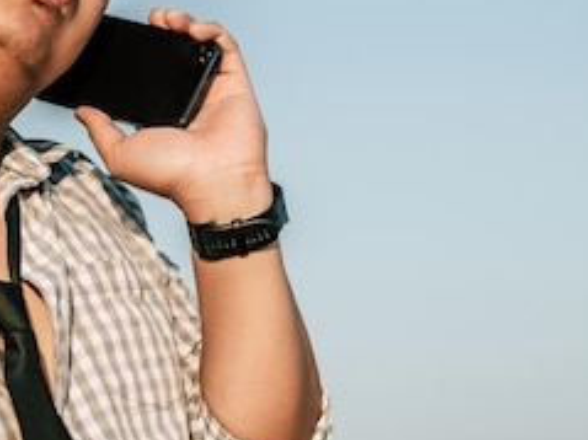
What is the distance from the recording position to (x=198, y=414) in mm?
2356

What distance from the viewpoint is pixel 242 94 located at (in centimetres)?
260

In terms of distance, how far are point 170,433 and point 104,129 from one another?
0.69 m

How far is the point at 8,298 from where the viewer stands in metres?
1.97

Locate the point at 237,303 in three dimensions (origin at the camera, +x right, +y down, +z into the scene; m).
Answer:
(-0.11, 0.15, 2.36)

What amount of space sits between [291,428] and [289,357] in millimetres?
132

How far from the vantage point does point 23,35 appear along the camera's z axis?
6.93ft

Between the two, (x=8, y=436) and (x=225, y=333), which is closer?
(x=8, y=436)

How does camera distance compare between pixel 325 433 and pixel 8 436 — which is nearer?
pixel 8 436

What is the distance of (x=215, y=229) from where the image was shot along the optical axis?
94.2 inches

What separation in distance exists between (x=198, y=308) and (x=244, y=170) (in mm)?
282

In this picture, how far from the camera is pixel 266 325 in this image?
7.72 ft

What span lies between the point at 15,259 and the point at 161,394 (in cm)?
35

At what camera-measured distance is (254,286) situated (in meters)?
2.37

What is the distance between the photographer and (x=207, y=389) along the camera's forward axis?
2337 mm

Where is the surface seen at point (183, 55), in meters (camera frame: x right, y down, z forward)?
(-0.23, -0.34, 2.61)

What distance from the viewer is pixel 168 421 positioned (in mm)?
2238

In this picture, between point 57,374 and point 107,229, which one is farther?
point 107,229

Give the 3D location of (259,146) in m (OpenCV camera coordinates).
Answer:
(-0.07, -0.15, 2.52)

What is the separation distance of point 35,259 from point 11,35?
389mm

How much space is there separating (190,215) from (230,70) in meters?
0.38
